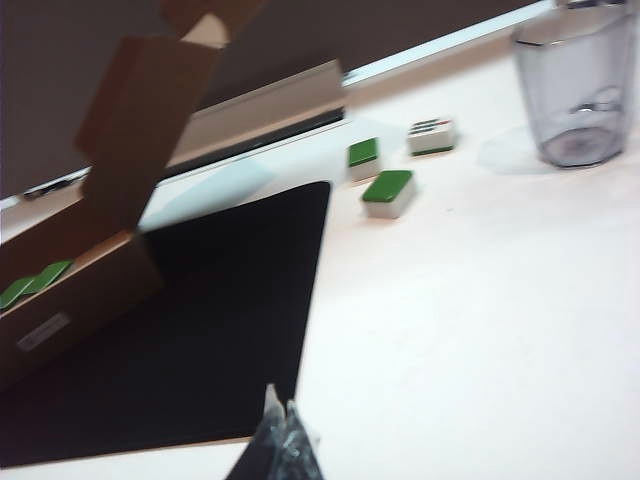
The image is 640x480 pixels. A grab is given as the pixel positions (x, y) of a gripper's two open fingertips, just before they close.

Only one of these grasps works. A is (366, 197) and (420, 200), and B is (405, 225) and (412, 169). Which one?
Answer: A

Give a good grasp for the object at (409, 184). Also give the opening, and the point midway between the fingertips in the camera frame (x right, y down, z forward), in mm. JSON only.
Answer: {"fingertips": [[353, 207], [433, 189]], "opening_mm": 72, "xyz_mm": [59, -36, 405]}

